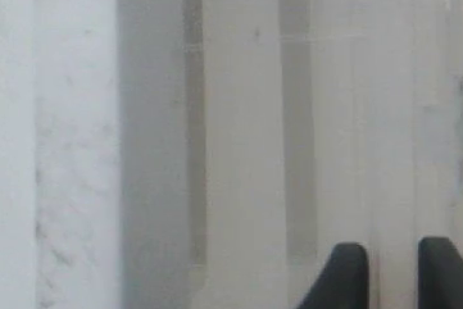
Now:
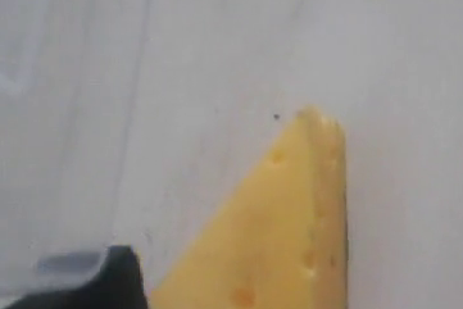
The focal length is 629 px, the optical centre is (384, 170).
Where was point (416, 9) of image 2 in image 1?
out of view
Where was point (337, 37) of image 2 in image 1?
out of view
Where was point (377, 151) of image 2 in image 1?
out of view
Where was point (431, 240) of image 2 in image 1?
out of view
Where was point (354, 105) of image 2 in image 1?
out of view
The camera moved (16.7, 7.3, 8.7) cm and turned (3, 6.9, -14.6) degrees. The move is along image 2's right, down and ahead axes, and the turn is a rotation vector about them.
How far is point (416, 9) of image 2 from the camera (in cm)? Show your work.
In image 1: out of view, so can't triangulate
Estimated depth ≈ 20.6 cm
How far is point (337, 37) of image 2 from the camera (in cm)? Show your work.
In image 1: out of view, so can't triangulate
Estimated depth ≈ 21.1 cm
